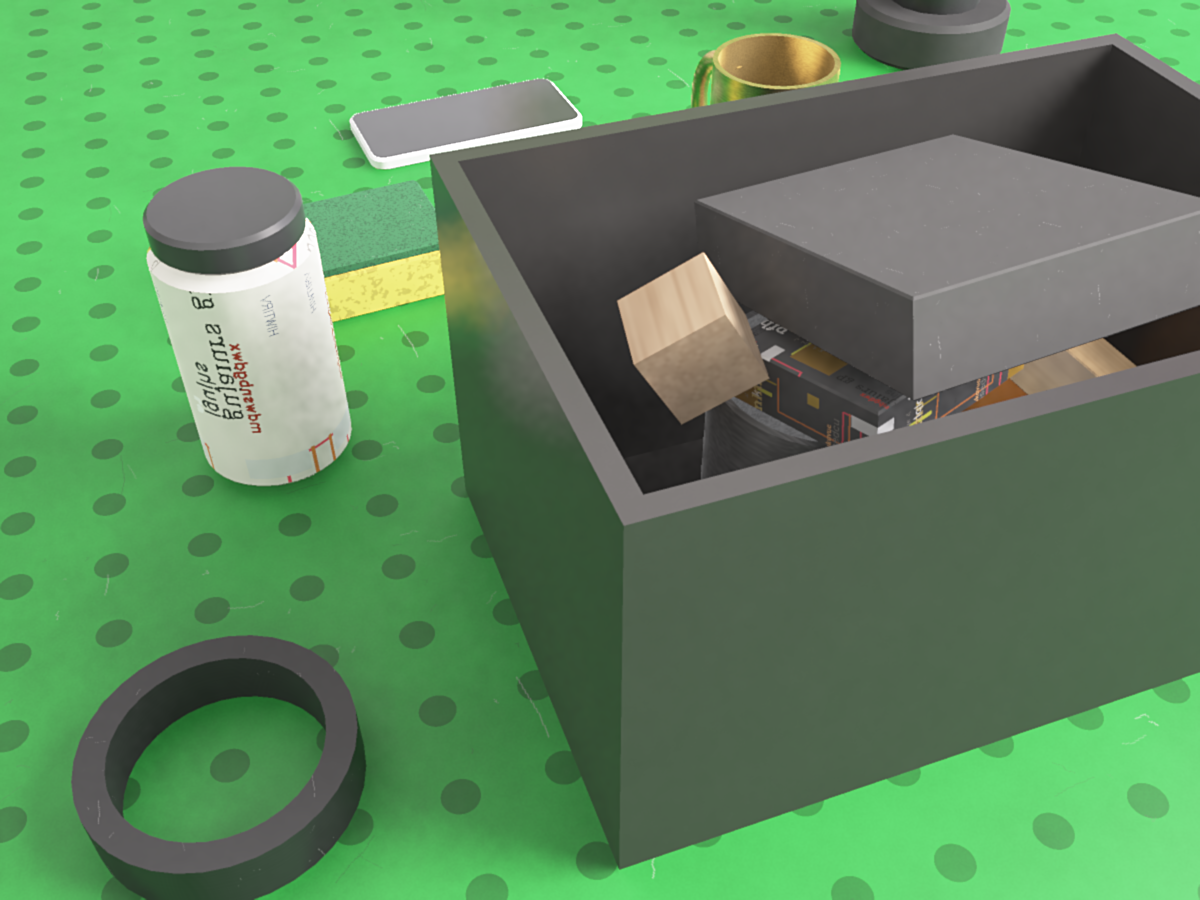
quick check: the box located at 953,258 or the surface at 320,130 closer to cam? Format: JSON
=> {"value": "box located at 953,258"}
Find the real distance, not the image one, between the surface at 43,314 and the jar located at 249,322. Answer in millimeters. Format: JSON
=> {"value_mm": 232}
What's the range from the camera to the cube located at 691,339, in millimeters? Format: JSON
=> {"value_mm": 399}
